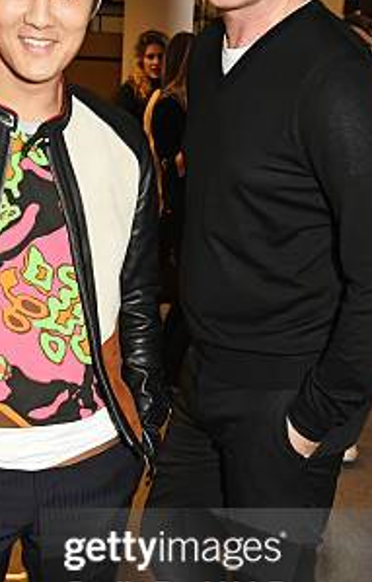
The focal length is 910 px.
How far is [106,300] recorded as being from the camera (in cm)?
134

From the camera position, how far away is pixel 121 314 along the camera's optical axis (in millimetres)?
1444

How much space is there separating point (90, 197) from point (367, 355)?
0.44m

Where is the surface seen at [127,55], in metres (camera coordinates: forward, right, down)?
(8.43, -0.53, -2.12)

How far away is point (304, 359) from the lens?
139 centimetres

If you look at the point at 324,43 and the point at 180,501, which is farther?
the point at 180,501

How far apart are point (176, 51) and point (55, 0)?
2.29m

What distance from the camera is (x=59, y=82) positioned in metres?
1.29

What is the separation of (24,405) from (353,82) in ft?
2.06

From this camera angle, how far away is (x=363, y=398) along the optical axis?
1.30m

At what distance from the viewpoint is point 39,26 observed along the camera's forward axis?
3.86 feet

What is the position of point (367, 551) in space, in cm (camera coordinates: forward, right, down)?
(274, 55, 80)

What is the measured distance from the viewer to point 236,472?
56.8 inches

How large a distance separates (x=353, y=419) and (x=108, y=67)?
8.49 metres

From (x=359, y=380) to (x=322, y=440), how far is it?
5.4 inches

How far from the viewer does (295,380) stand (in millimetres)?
1393

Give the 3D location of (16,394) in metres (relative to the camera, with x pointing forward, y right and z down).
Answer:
(1.27, -0.24, 0.15)

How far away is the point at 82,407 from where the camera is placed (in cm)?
132

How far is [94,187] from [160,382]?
0.36m

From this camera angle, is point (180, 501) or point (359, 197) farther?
point (180, 501)
